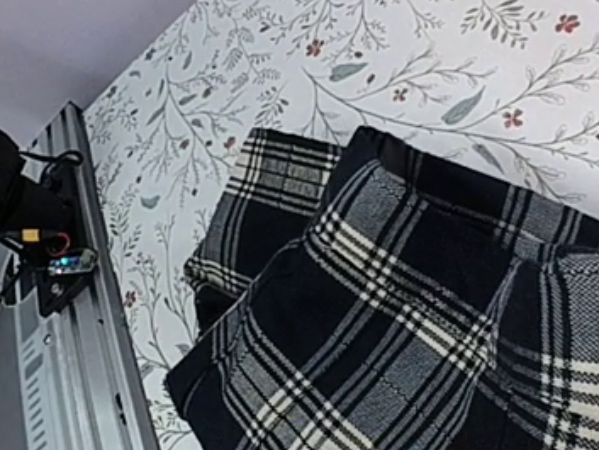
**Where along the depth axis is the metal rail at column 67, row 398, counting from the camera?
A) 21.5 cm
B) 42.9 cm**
B) 42.9 cm

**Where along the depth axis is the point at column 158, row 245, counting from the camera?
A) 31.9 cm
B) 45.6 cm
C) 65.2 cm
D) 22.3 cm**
B) 45.6 cm

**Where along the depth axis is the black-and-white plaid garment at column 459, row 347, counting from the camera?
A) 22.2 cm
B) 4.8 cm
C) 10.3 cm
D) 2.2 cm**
A) 22.2 cm

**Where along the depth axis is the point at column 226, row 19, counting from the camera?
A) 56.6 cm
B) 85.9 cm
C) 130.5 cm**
A) 56.6 cm

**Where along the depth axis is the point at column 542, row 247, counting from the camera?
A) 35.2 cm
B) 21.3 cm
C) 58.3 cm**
B) 21.3 cm

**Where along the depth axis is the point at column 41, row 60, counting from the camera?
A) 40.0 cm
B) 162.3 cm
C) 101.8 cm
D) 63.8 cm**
D) 63.8 cm

